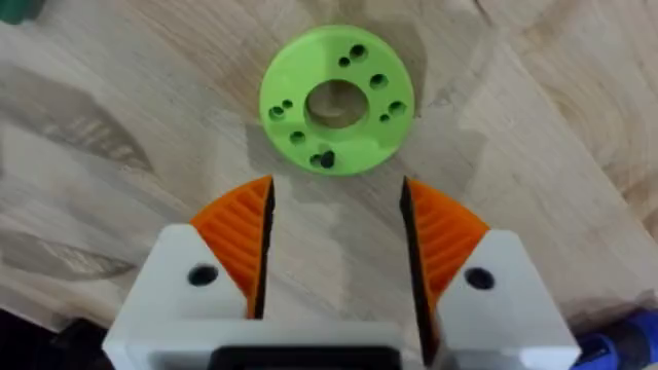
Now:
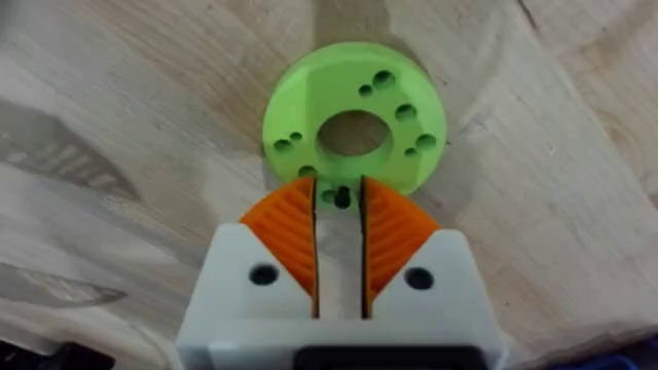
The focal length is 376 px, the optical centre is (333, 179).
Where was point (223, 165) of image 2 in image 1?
[226, 137]
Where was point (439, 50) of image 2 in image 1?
[406, 32]
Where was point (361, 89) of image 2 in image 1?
[340, 61]
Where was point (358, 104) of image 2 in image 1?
[338, 74]
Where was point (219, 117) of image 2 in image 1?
[223, 92]
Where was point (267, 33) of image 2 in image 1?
[264, 18]
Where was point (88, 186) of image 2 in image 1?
[108, 157]
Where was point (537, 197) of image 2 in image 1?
[502, 168]
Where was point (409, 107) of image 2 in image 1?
[381, 76]
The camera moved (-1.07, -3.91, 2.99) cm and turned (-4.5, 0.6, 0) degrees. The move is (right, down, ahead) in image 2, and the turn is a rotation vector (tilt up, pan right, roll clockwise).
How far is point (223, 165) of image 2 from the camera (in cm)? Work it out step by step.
Match in image 1: (226, 137)
Lens distortion: small
Corrected for the turn = (226, 137) rotated by (4.5, -0.6, 0) degrees = (220, 107)
Disparity in y = 107 − 165 = -58 px
Pixels from centre = 107 − 179 = -72 px
Depth = (focal length × move down − pixels from centre × move ahead) ÷ disparity = (376 × (-3.91) − (-72) × 2.99) ÷ (-58) = (-1470.16 − (-215.28)) ÷ (-58) = -1254.88 ÷ (-58) = 21.6 cm
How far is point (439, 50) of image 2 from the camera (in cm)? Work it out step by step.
Match in image 1: (406, 32)
Lens distortion: small
Corrected for the turn = (406, 32) rotated by (4.5, -0.6, 0) degrees = (404, -3)
Disparity in y = -3 − 50 = -53 px
Pixels from centre = -3 − 179 = -182 px
Depth = (focal length × move down − pixels from centre × move ahead) ÷ disparity = (376 × (-3.91) − (-182) × 2.99) ÷ (-53) = (-1470.16 − (-544.18)) ÷ (-53) = -925.98 ÷ (-53) = 17.5 cm
